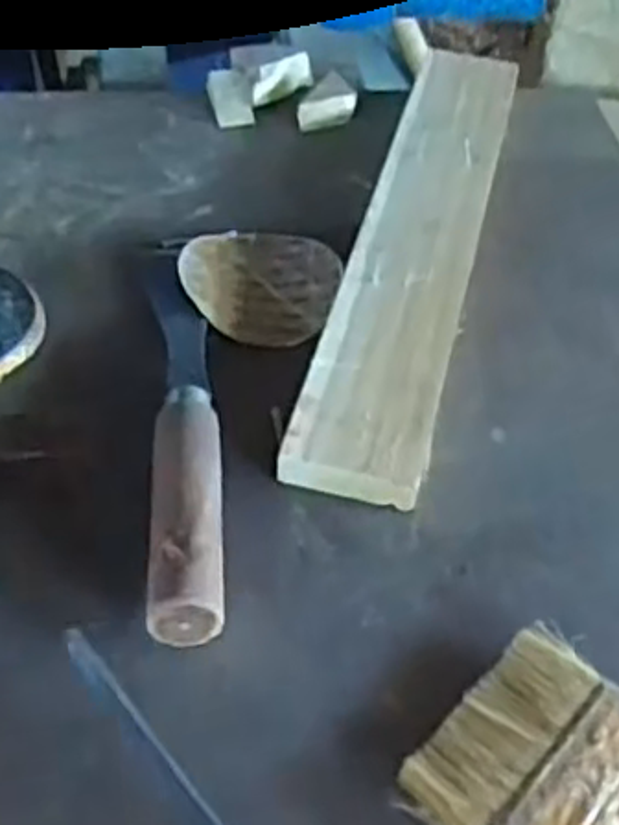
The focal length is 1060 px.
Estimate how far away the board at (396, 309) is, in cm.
62.2
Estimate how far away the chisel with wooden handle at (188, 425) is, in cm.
50.8
